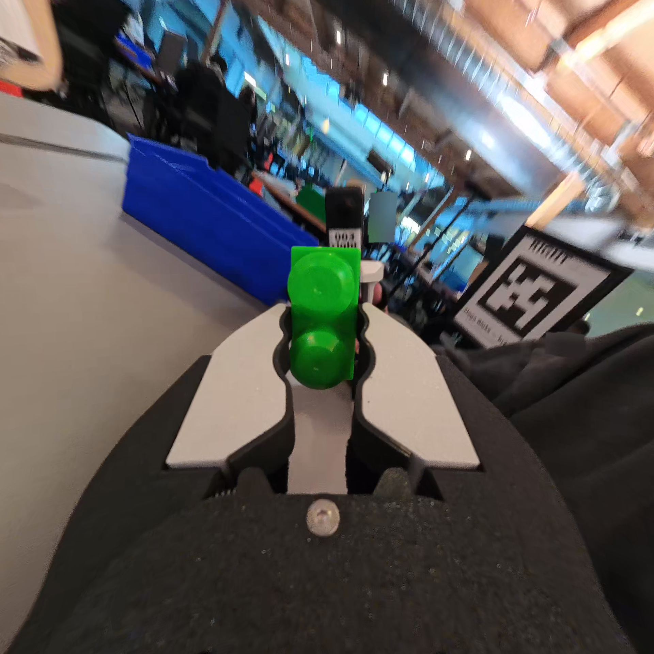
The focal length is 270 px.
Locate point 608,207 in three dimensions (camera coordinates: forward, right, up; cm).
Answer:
(325.9, 333.9, 142.2)

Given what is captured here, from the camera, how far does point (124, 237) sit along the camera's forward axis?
0.364 m

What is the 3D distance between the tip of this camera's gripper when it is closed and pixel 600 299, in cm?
68.3

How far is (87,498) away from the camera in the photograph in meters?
0.055

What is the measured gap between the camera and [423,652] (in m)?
0.036

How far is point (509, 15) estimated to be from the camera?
2792 millimetres

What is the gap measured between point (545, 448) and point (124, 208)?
652mm

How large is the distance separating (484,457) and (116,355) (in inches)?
10.64

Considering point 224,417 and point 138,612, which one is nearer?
point 138,612

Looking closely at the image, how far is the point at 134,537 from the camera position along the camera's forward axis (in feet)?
0.163

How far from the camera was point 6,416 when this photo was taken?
0.525ft

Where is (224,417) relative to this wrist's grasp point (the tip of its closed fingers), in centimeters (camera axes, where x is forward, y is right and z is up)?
(-7.2, -2.6, -3.3)

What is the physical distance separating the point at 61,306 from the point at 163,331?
79 mm

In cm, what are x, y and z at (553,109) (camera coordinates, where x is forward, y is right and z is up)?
(288.2, 238.1, 228.8)

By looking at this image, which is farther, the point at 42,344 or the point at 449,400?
the point at 42,344

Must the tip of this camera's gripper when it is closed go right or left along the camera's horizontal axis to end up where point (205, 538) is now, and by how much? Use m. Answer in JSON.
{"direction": "left", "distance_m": 0.020}

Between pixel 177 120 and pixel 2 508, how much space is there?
3721mm

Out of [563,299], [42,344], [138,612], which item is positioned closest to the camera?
[138,612]

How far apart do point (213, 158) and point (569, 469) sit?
8.023ft

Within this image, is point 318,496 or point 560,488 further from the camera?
point 560,488

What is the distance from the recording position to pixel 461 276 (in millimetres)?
3174

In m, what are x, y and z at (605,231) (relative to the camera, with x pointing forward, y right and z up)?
(3.812, 3.873, 1.332)

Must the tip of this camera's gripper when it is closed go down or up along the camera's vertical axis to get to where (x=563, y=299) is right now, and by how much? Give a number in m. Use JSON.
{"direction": "up", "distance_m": 0.049}

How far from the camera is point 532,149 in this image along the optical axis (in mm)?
3462

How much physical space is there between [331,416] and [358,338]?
0.242 metres

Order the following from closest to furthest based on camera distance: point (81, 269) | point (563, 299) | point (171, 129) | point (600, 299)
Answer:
point (81, 269) < point (600, 299) < point (563, 299) < point (171, 129)

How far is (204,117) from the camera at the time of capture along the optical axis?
267.8 centimetres
